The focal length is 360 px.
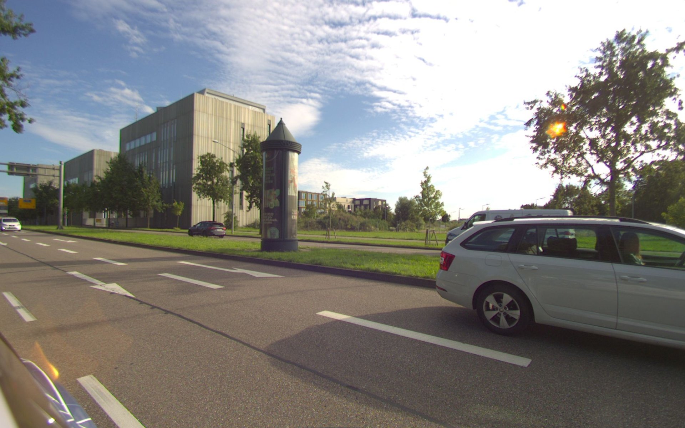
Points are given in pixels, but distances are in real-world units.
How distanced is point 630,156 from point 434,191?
1051cm

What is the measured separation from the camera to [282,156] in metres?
14.0

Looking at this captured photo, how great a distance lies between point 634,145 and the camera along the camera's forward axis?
733 inches

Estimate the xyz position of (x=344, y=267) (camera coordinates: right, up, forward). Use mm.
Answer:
(185, -1406, 9357)

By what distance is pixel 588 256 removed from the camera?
3.91 m

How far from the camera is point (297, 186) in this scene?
14.5m

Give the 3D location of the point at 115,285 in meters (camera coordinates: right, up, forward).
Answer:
(-4.91, -1.56, 7.88)

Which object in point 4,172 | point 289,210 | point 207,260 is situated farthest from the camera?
point 4,172

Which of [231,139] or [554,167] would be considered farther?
[231,139]

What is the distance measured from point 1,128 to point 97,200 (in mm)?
58950

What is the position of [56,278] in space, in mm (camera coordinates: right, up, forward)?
(-7037, -1603, 8936)

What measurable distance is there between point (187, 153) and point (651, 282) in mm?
68256

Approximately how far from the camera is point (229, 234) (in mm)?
30683

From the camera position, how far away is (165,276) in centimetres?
908

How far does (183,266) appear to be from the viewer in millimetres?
11057

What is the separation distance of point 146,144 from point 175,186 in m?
17.7

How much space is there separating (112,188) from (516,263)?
228 feet

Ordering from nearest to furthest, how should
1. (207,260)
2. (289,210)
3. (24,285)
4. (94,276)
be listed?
1. (24,285)
2. (94,276)
3. (207,260)
4. (289,210)

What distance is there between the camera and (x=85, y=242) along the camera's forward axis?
907 inches

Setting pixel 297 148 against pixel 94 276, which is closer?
pixel 94 276

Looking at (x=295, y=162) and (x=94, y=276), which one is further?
(x=295, y=162)

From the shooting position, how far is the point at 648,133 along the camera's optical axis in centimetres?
1757

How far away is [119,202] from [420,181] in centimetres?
5705
